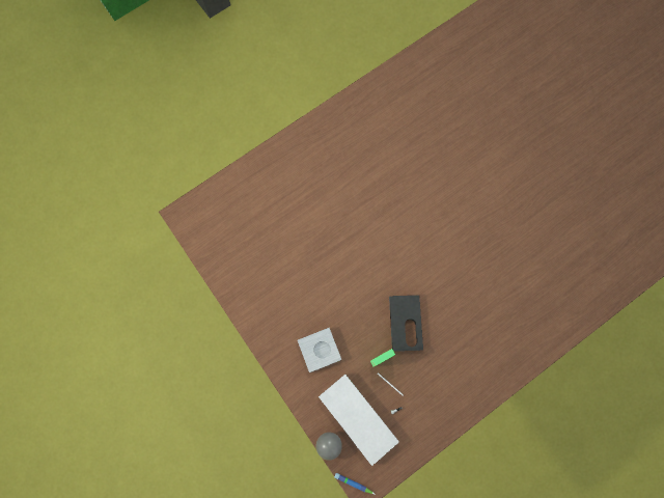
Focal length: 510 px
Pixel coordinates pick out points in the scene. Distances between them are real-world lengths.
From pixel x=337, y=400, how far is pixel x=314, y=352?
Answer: 12 cm
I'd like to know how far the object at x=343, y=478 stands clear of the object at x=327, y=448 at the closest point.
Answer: 4 cm
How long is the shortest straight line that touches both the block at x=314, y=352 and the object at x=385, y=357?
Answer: 7 cm
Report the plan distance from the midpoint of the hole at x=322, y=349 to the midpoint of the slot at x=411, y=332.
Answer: 21 cm
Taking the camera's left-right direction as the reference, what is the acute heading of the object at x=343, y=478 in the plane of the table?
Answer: 24 degrees
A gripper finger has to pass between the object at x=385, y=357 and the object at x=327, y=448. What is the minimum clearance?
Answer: 17 cm
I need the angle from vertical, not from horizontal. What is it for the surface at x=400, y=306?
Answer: 90 degrees
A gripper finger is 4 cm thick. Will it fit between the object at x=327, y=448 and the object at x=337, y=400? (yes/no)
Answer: no
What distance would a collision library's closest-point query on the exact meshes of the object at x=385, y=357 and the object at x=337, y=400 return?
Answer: 6 cm
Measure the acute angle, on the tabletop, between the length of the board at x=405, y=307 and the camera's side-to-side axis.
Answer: 88 degrees
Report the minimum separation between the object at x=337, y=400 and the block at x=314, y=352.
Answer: 3 cm
